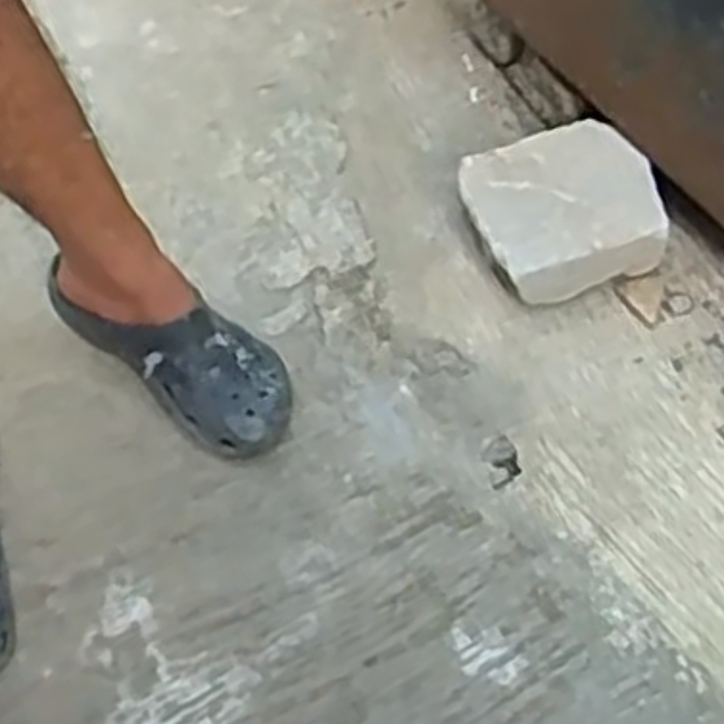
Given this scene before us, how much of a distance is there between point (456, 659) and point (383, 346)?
0.304 m

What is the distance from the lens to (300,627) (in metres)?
1.010

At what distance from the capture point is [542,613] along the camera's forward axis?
3.305ft

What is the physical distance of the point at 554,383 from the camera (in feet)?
3.681

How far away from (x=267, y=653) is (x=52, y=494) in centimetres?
24.4

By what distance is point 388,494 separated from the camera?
106.4 cm

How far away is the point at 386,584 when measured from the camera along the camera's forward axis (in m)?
1.024

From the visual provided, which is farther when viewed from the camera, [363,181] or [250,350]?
[363,181]

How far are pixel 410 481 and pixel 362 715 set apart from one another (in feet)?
0.678

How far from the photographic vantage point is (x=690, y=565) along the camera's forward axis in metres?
1.025

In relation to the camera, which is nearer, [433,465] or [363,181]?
[433,465]

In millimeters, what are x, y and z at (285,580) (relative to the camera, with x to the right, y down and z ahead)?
(-63, 183, 1034)

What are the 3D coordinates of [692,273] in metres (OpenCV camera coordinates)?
(0.320, -0.085, 1.172)

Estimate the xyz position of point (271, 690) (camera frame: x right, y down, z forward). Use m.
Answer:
(-0.071, 0.261, 0.984)

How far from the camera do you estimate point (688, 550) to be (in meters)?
1.032

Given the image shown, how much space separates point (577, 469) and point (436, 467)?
124 millimetres

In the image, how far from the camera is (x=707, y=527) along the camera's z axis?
3.423 ft

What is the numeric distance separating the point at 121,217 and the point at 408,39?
47.9cm

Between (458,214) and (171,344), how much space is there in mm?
319

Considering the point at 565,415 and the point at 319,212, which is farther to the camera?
the point at 319,212

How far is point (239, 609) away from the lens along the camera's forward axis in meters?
1.022
